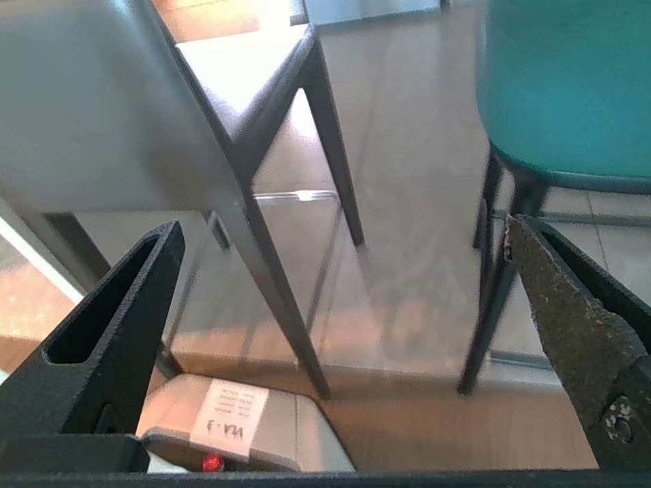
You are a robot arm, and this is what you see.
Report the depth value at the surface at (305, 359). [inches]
29.7
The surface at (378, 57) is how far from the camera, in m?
1.716
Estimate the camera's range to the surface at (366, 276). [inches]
41.2
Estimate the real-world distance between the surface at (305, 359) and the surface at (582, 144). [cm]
54.3
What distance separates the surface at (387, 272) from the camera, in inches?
40.9
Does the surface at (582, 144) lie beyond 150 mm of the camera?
yes
